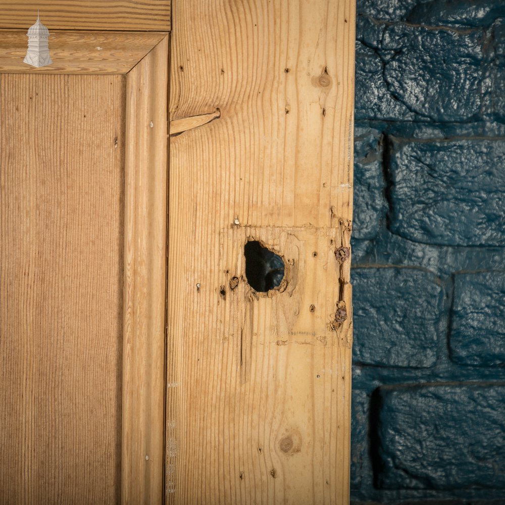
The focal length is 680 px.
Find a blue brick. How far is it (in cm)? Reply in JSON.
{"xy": [367, 184], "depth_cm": 44.5}
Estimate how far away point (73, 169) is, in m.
0.37
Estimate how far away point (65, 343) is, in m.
0.37
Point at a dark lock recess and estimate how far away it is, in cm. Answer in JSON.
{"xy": [262, 267], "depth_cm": 40.0}
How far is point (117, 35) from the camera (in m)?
0.36
